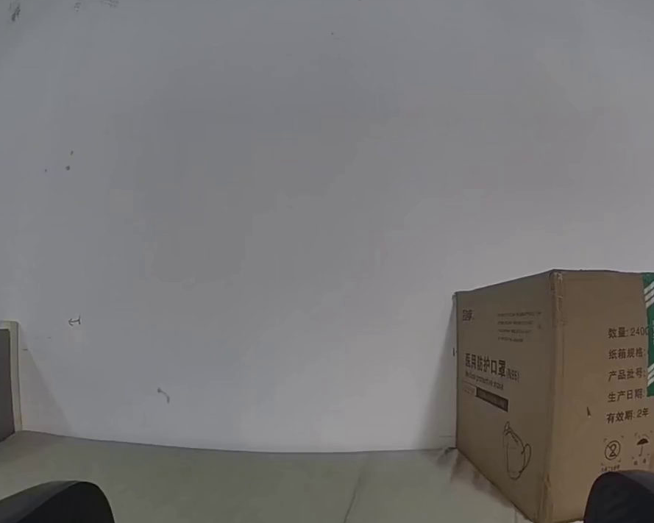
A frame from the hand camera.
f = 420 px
camera range to pixel [310, 375] - 1.25m.
Euclidean pixel [154, 354]–pixel [596, 410] - 1.21m.
measured distance pixel [50, 15] to pixel [587, 117] - 2.38m.
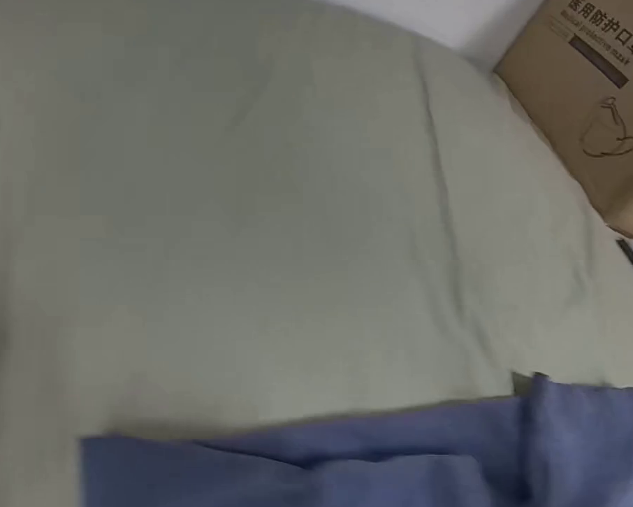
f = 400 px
camera range to pixel [331, 498] - 0.17m.
Euclidean pixel [201, 279]–pixel [388, 50] - 0.62m.
measured distance pixel [336, 73] to pixel [614, 225] - 0.54m.
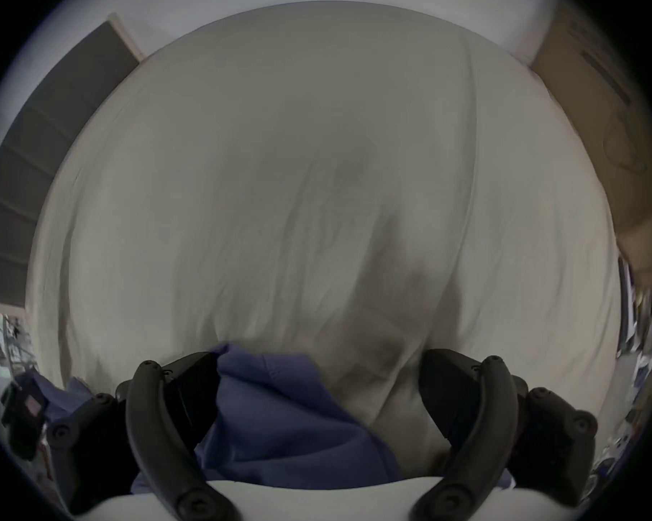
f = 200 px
camera range to pixel [464, 151] - 0.10m.
Euclidean pixel [298, 367]–pixel [157, 275] - 0.09m.
measured distance pixel [464, 151] to pixel [281, 113] - 0.12m.
